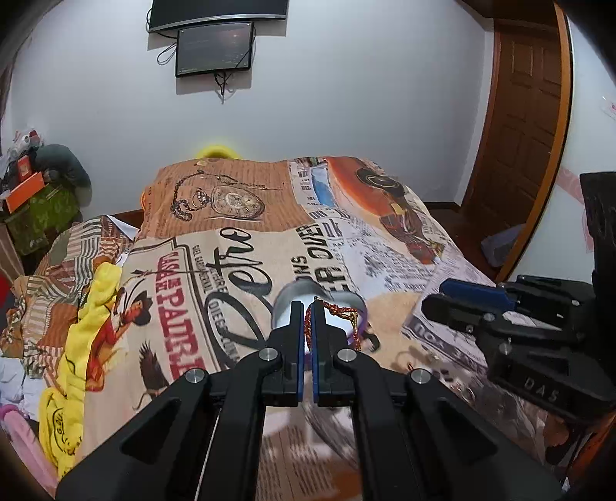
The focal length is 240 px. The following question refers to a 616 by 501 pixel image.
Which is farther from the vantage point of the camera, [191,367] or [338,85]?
[338,85]

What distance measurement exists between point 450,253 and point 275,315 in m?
0.36

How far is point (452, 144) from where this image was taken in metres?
1.58

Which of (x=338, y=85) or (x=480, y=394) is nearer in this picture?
(x=480, y=394)

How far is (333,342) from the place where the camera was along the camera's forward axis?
0.09 m

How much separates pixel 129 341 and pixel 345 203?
23.08 inches

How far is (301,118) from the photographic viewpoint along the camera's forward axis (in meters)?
1.22

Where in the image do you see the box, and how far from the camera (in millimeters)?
[308, 294], 263 millimeters

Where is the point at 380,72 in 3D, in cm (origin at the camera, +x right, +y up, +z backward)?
(45.3, 110.1, -113.1)

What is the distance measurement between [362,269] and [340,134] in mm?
1259

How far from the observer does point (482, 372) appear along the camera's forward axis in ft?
0.61

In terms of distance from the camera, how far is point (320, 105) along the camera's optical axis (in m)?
1.20

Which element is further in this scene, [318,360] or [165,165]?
[165,165]

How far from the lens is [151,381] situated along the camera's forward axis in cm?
17.3

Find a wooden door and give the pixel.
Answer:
(528, 126)

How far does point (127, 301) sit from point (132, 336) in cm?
6.1

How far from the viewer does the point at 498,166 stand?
138.8 cm

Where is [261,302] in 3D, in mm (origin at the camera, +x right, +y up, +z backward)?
(-57, -66, -282)

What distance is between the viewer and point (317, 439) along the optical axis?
14.3 centimetres
